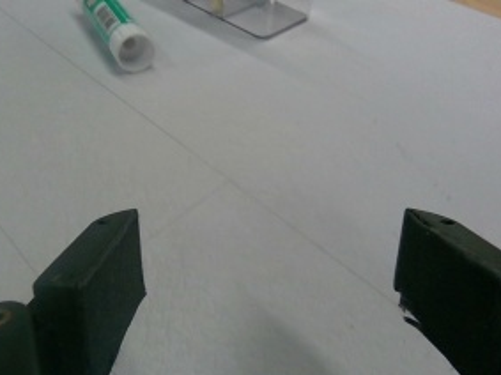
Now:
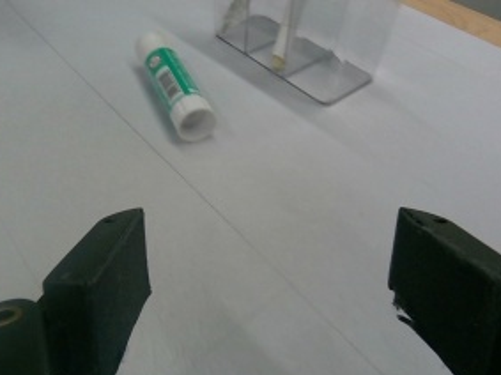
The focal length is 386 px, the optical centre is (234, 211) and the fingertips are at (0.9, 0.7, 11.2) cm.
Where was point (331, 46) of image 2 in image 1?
out of view
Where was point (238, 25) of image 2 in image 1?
out of view
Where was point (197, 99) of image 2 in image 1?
[133, 27]
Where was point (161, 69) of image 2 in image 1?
[99, 5]
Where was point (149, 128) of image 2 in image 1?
[90, 62]
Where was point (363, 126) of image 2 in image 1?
[300, 56]
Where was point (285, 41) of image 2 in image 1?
out of view
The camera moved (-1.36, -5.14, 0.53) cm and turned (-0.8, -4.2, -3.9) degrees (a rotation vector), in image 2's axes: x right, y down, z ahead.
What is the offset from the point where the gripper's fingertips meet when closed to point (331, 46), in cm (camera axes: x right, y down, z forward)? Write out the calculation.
In image 1: out of view, so can't triangulate
Depth: about 23.5 cm
Right of the camera = (x - centre x) * depth / focal length = (331 - 234) * 23.5 / 386 = 5.9 cm
Down from the camera = (y - centre y) * depth / focal length = (46 - 211) * 23.5 / 386 = -10.0 cm
From the fingertips = (right, down, depth) - fingertips = (5.9, -10.0, 23.5) - (0.9, 0.7, 11.2) = (5.0, -10.7, 12.3) cm
Between the fingers? no
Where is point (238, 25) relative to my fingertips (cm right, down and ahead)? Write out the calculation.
In image 1: out of view, so can't triangulate
Depth: about 29.5 cm
Right of the camera = (x - centre x) * depth / focal length = (238 - 234) * 29.5 / 386 = 0.3 cm
Down from the camera = (y - centre y) * depth / focal length = (25 - 211) * 29.5 / 386 = -14.2 cm
From the fingertips = (right, down, depth) - fingertips = (0.3, -14.2, 29.5) - (0.9, 0.7, 11.2) = (-0.6, -14.9, 18.3) cm
Between the fingers? no
